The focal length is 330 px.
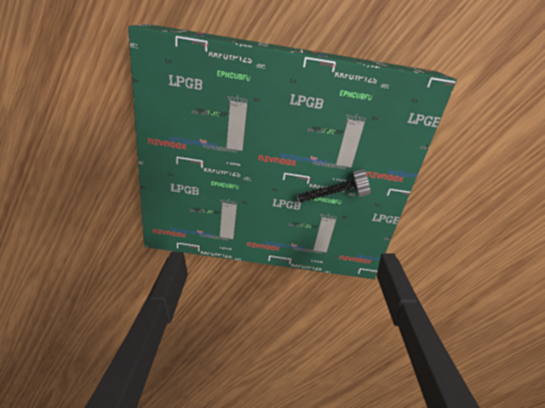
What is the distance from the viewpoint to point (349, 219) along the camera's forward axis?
0.629 ft

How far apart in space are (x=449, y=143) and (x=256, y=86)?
0.118 meters

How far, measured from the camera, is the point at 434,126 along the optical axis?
0.162 meters

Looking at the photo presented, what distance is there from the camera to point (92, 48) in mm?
174

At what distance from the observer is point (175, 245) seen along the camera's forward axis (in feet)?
0.679

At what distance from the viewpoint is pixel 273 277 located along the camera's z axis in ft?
0.826

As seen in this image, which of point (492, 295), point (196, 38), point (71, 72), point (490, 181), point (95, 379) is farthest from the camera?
point (95, 379)

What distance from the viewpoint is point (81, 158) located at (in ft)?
0.682

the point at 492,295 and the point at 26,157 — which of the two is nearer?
the point at 26,157

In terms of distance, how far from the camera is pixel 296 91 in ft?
0.512

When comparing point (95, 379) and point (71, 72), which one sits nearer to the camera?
point (71, 72)

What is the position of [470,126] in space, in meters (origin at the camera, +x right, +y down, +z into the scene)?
(0.112, -0.044, 0.187)

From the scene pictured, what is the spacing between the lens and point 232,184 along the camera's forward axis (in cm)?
18.3

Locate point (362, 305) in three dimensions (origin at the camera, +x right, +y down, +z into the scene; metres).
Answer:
(0.072, 0.081, 0.263)

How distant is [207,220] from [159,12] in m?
0.112

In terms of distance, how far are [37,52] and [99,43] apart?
0.117 feet

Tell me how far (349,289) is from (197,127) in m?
0.169
